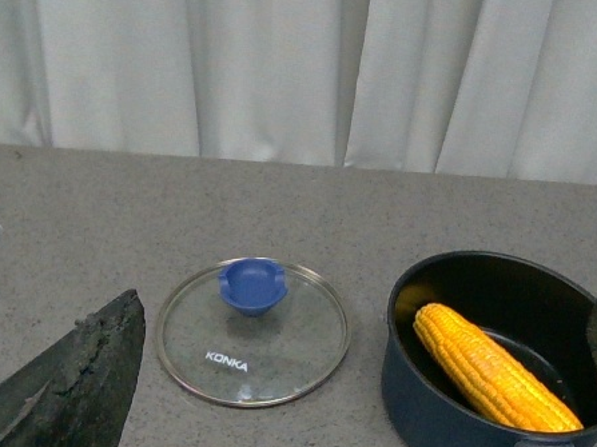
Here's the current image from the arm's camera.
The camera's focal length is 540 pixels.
sideways offset the lidless pot at [534, 311] vs gripper
A. 17.5 cm to the left
B. 17.5 cm to the right
B
How far above or below the gripper's pointing line does the lidless pot at [534, 311] sit in the in-hand camera?
A. 22.6 cm up
B. 22.6 cm down
B
How far should the end effector advance along its axis to be level with the lidless pot at [534, 311]?
A. 26.4 cm
B. 46.8 cm
A
